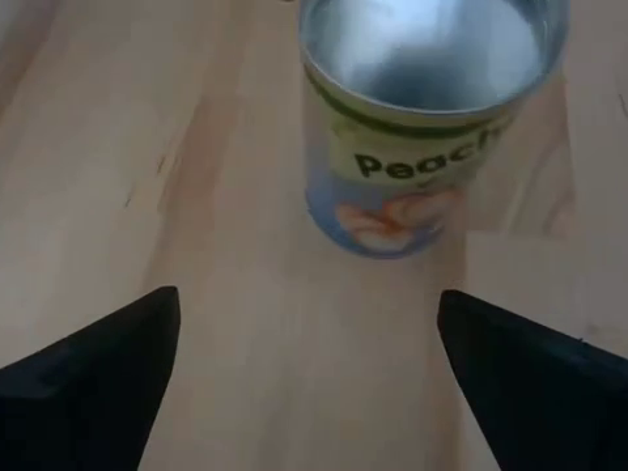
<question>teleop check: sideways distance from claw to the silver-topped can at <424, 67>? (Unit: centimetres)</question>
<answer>2.8cm right.</answer>
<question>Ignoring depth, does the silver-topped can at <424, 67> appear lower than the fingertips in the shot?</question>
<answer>No.</answer>
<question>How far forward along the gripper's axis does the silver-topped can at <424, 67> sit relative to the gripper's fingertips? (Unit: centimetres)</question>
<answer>2.3cm.</answer>
